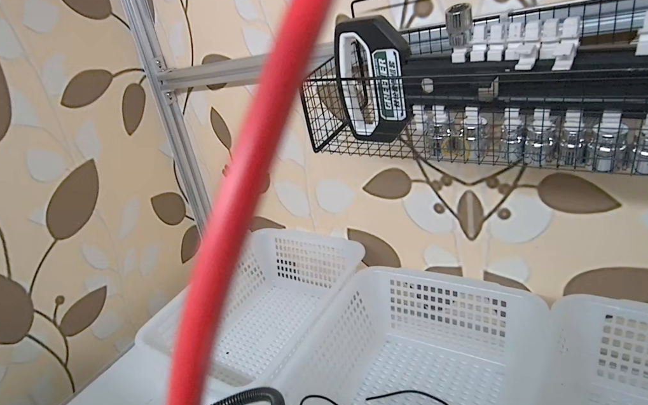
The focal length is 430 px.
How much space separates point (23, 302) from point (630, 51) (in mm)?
858

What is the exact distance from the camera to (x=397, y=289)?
0.674 m

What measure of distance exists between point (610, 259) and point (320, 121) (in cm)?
39.8

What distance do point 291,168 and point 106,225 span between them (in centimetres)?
38.4

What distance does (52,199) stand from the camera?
28.02 inches

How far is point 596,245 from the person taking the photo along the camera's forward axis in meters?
0.585

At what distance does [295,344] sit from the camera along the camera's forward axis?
571 millimetres

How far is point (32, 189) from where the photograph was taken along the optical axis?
26.88 inches

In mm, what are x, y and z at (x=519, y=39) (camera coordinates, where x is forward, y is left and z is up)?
(382, -157, 125)

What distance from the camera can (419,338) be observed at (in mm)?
675

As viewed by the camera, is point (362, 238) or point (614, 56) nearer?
point (614, 56)

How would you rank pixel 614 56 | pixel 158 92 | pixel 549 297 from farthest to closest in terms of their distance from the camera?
pixel 158 92 > pixel 549 297 > pixel 614 56

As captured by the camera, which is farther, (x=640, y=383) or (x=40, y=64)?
(x=40, y=64)

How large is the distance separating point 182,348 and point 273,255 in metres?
0.833

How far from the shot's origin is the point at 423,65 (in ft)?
1.436

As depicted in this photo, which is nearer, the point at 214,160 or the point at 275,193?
the point at 275,193

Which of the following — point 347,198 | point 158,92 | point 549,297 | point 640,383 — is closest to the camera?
point 640,383

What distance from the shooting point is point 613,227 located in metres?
0.567

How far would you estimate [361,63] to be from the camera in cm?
47.6

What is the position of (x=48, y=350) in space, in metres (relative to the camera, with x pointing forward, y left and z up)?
(0.721, 0.509, -0.256)

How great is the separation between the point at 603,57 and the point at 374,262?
0.492 metres

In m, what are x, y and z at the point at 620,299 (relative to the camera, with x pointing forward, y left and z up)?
(0.543, -0.340, -0.108)

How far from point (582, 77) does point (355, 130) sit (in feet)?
0.745
